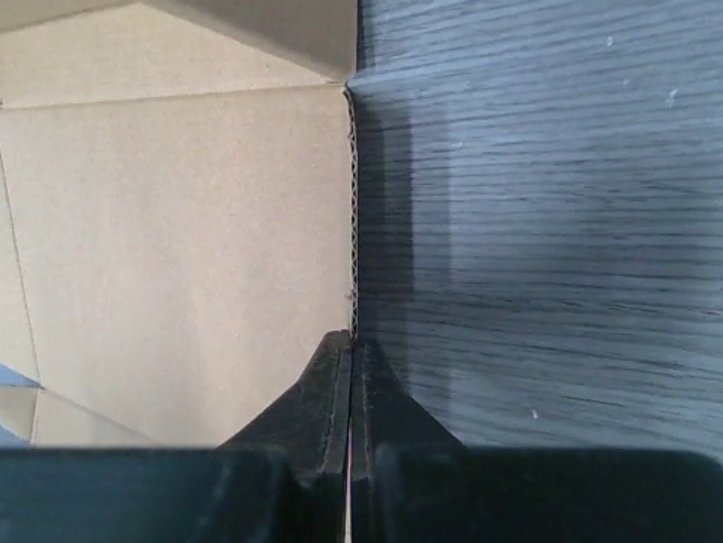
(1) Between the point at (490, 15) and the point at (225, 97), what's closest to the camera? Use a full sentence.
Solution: Of the point at (490, 15) and the point at (225, 97), the camera is closer to the point at (490, 15).
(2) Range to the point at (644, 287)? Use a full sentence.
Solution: Along the camera's viewing axis, the point at (644, 287) is 12.1 centimetres out.
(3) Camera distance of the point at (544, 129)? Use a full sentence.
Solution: The estimated depth of the point at (544, 129) from the camera is 12.5 centimetres.
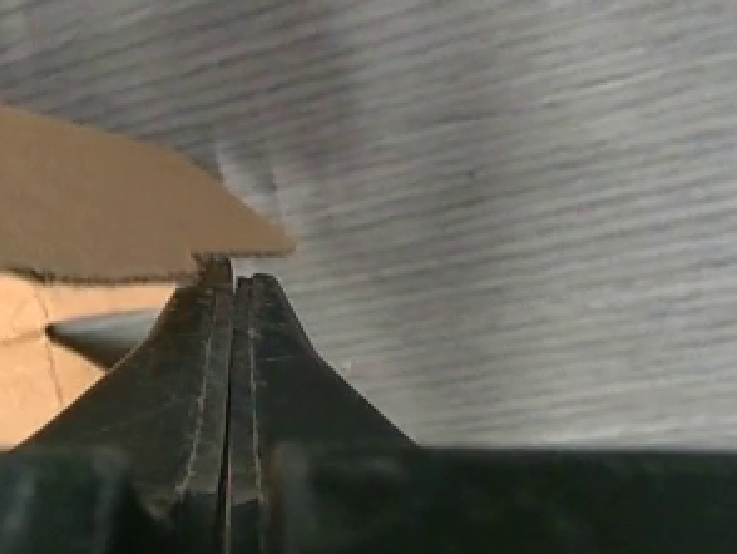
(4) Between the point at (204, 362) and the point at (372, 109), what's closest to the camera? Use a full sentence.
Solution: Of the point at (204, 362) and the point at (372, 109), the camera is closer to the point at (204, 362).
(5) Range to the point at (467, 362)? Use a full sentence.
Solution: Along the camera's viewing axis, the point at (467, 362) is 16.4 centimetres out.
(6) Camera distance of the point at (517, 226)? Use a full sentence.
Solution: The estimated depth of the point at (517, 226) from the camera is 15.9 centimetres.
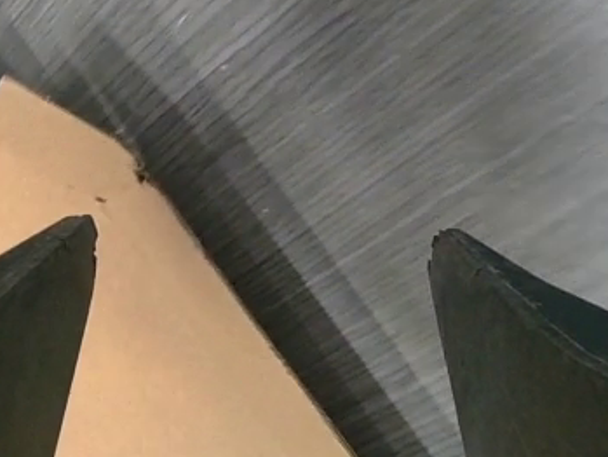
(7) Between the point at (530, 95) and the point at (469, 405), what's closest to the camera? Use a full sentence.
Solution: Of the point at (530, 95) and the point at (469, 405), the camera is closer to the point at (469, 405).
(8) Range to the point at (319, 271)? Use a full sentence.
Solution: Along the camera's viewing axis, the point at (319, 271) is 19.4 centimetres out.
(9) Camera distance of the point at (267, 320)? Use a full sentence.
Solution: The estimated depth of the point at (267, 320) from the camera is 20.5 centimetres.
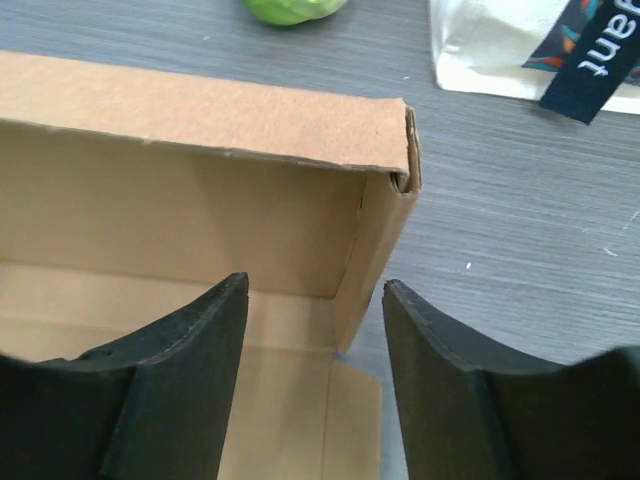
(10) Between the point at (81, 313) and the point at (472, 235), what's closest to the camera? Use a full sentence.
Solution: Of the point at (81, 313) and the point at (472, 235), the camera is closer to the point at (81, 313).
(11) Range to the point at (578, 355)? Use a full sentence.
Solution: Along the camera's viewing axis, the point at (578, 355) is 21.5 centimetres out.
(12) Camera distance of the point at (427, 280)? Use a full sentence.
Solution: The estimated depth of the point at (427, 280) from the camera is 22.7 centimetres.
